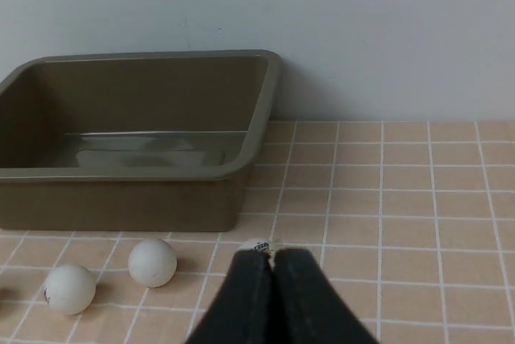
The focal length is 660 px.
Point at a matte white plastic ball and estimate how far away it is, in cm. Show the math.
Location: (151, 261)
Edge pixels: (128, 263), (176, 263)
Size in the image = 176 - 128 = 48 px
Real size ≈ 3.9 cm
Distance from the camera = focal length × real size / size in the image = 660 × 3.9 / 48 = 53.6 cm
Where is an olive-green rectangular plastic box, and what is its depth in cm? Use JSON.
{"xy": [109, 143], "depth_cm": 75.5}
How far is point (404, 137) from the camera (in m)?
0.689
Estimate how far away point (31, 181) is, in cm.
56.3
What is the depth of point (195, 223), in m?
0.593
